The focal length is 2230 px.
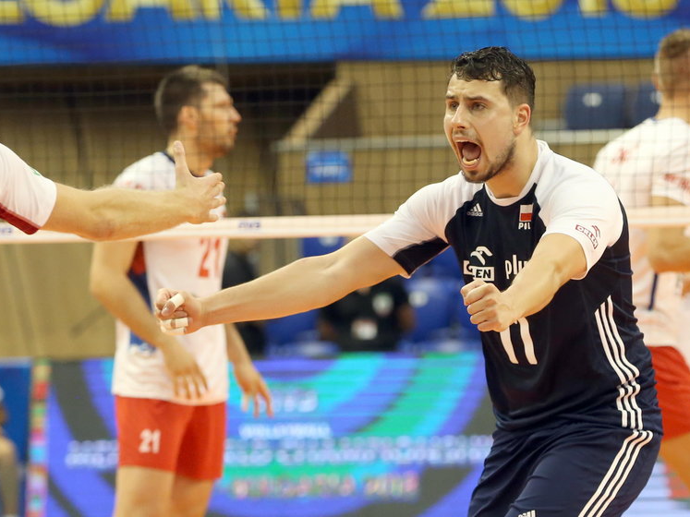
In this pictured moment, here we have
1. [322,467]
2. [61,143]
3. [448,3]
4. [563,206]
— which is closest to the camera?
[563,206]

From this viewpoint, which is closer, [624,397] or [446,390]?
[624,397]

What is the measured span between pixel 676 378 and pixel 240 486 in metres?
6.44

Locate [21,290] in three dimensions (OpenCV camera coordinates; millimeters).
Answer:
(-3620, 357, 24972)

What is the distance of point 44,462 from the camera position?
16.9 meters

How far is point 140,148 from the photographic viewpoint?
2671cm

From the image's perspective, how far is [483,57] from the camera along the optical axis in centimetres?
813

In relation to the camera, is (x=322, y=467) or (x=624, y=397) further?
(x=322, y=467)

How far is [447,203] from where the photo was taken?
8.69 m

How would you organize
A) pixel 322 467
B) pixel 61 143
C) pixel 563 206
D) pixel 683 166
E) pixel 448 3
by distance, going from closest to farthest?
pixel 563 206
pixel 683 166
pixel 322 467
pixel 448 3
pixel 61 143

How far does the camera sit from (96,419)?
16.9 metres

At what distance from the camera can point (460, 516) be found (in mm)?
16487

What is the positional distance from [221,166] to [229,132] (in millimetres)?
14630

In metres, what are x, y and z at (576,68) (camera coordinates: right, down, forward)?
(2.57, -2.11, 24.77)

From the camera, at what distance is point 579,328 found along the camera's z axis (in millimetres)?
8066

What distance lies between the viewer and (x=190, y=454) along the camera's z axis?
38.9ft

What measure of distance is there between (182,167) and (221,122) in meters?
3.62

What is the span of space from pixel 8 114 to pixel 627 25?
7.77m

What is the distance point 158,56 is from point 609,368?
1608cm

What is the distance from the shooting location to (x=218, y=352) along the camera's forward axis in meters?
12.1

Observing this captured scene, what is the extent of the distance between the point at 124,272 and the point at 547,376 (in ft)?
12.8

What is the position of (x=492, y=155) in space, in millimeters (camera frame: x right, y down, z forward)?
(532, -371, 8033)

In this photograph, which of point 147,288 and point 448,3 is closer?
point 147,288
